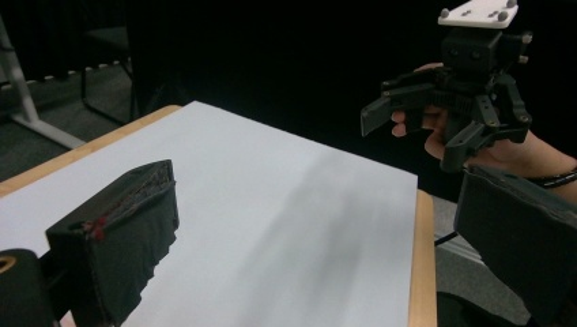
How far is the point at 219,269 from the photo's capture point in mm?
336

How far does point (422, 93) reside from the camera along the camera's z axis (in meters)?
0.285

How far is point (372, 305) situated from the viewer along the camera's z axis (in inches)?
12.97

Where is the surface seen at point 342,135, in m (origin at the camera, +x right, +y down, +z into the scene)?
(0.228, -0.121, 1.261)

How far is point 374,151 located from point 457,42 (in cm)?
101.5

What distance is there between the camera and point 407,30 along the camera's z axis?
0.968m

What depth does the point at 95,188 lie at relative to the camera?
40.5cm

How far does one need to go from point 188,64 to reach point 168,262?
1.290 meters

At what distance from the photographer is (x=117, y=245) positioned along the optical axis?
0.063m

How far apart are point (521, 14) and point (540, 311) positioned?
110.0cm

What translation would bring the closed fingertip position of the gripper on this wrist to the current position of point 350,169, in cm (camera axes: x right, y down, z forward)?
(10.5, 0.3, 43.5)

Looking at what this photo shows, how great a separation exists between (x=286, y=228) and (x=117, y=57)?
2619 mm

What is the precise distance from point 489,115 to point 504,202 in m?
0.194

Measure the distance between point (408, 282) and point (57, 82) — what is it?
2.497m

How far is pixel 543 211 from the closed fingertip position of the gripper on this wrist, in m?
0.068

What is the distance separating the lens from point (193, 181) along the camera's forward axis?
45.0 centimetres

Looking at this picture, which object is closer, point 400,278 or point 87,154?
point 400,278

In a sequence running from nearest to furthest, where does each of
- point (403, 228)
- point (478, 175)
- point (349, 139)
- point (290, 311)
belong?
point (478, 175) → point (290, 311) → point (403, 228) → point (349, 139)

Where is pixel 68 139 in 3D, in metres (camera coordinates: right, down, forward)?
(-1.092, -0.121, 1.455)

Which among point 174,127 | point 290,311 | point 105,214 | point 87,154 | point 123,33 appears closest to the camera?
point 105,214

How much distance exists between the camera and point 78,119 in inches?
66.17

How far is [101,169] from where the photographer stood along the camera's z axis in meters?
0.438

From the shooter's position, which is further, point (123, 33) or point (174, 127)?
point (123, 33)

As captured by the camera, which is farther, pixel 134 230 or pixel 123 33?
pixel 123 33

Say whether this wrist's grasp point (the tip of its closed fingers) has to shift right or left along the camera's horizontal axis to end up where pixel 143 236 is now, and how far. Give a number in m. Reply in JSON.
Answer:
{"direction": "left", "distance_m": 0.045}

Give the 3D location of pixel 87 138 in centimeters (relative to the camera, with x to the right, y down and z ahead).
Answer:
(-105.9, -13.6, 154.8)

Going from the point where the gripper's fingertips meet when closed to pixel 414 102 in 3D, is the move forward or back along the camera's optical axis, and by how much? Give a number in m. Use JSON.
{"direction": "forward", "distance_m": 0.176}
